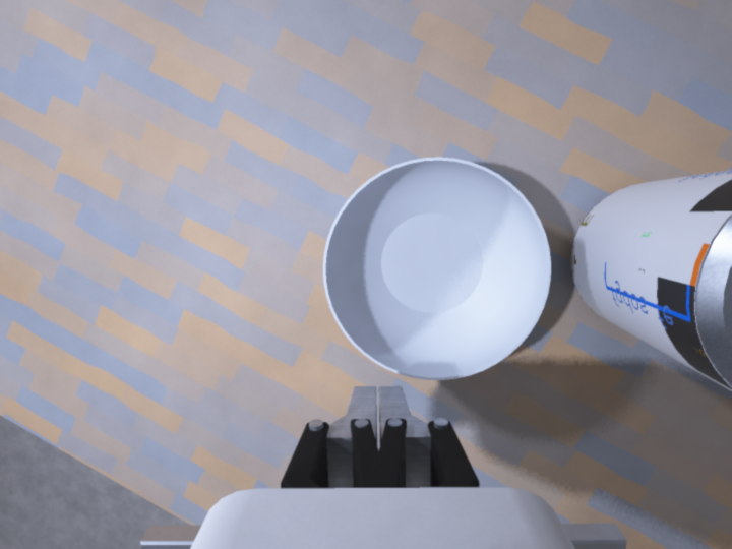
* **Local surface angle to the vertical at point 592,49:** 90 deg
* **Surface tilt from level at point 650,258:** 90 deg
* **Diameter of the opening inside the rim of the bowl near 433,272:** 9.9 centimeters
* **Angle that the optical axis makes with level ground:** 79 deg
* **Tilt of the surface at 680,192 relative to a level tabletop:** 90 deg
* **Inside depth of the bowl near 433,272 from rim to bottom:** 3.6 centimeters
